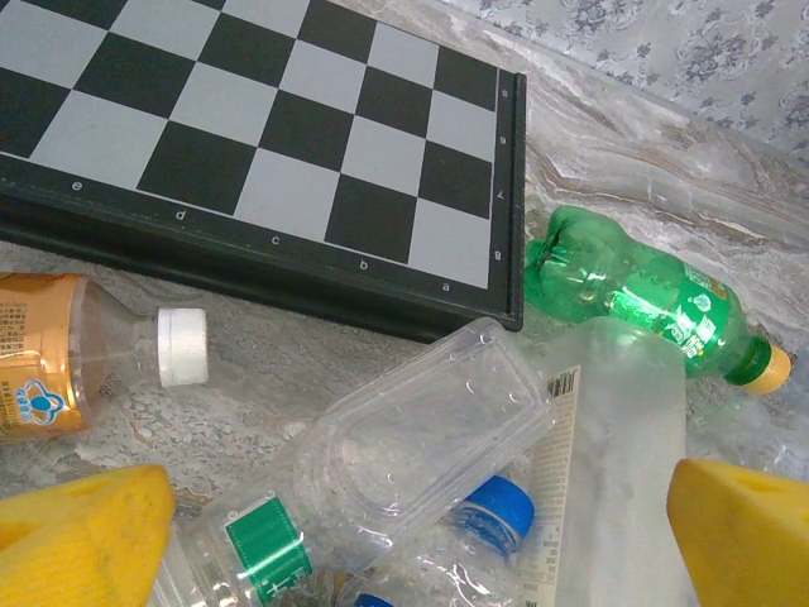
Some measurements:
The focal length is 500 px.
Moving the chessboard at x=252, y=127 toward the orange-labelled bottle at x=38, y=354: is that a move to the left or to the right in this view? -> left
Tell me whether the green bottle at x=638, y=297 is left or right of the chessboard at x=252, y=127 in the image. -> right
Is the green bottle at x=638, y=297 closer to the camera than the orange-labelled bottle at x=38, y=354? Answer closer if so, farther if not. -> farther
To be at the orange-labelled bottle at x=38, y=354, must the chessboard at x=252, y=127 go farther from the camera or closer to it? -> closer
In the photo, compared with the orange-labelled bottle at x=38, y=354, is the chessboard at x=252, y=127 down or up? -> up
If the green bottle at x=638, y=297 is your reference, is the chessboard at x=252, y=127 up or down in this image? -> up
